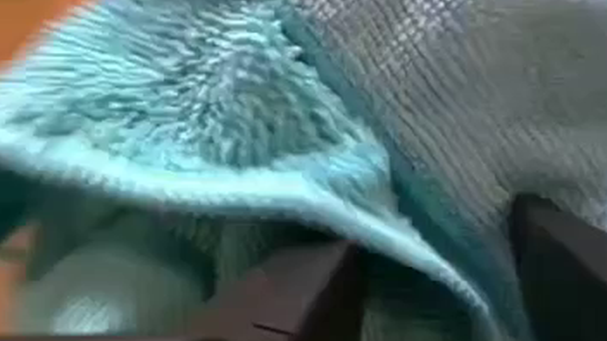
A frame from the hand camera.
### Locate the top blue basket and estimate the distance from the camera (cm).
not in frame

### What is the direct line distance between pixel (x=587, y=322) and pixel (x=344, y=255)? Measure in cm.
about 3.4 centimeters

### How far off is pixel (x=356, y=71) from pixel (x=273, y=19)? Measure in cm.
about 1.7 centimeters

